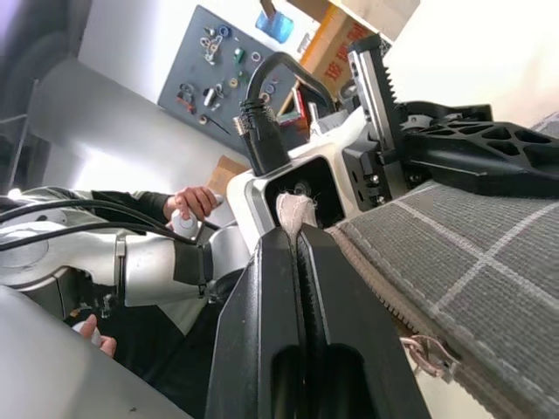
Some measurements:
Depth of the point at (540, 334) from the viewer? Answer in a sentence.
The point at (540, 334) has a depth from the camera of 2.7 in.
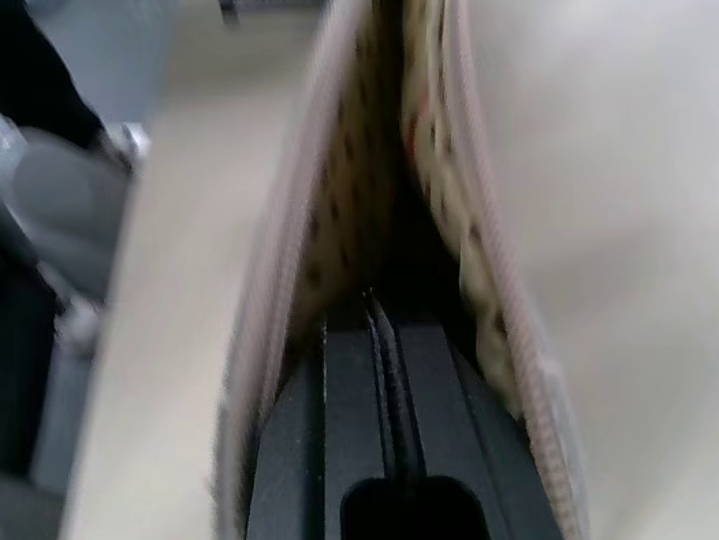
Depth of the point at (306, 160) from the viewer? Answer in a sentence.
The point at (306, 160) has a depth from the camera of 2.9 in.
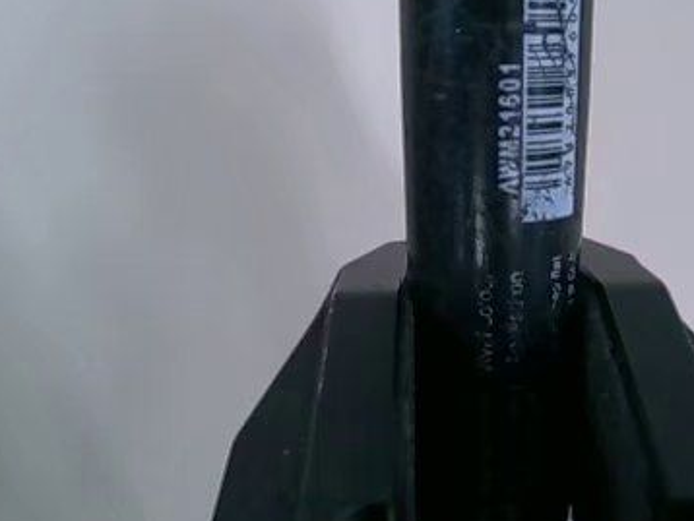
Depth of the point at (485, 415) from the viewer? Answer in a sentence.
The point at (485, 415) has a depth from the camera of 2.9 in.
